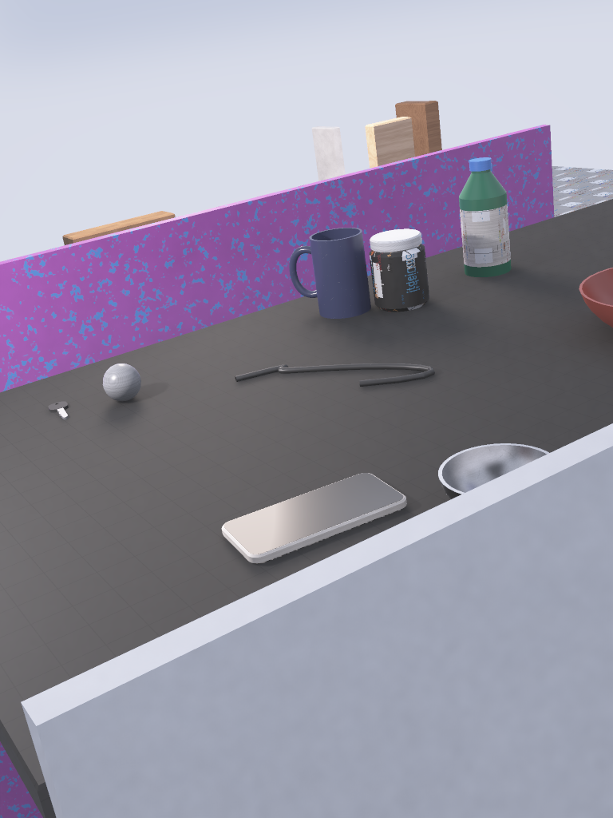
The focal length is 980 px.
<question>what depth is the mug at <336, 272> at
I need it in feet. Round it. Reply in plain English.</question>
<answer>Somewhere near 4 feet.</answer>
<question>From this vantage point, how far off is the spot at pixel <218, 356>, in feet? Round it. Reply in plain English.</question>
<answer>About 4 feet.</answer>
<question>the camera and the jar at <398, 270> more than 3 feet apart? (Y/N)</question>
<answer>Y.</answer>
